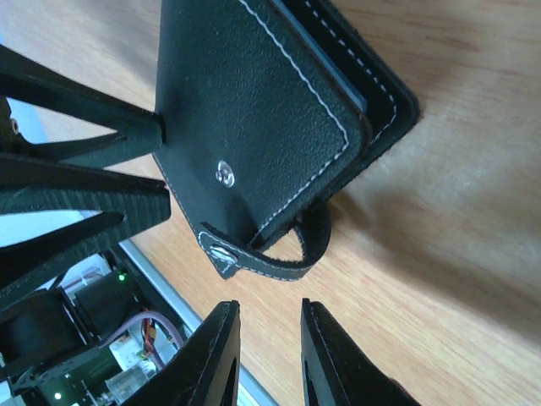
1. How much left-right adjustment before the fingers are lined up with the card holder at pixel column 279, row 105?
right by 2 millimetres
2. How far should the fingers shift up or down, in the wrist frame, to be in line with the card holder?
up by 59 millimetres
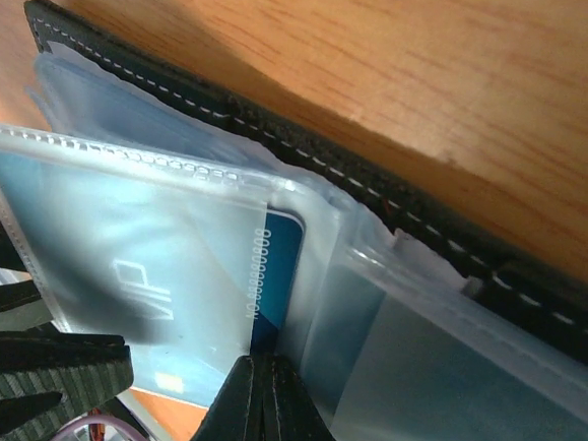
3. How much left-right adjustment before the fingers are lined up with the blue credit card at pixel column 277, row 244?
right by 2 millimetres
4. How far should the fingers shift up or down, in the wrist frame, to be in line with the blue credit card at pixel column 277, row 244?
up by 43 millimetres
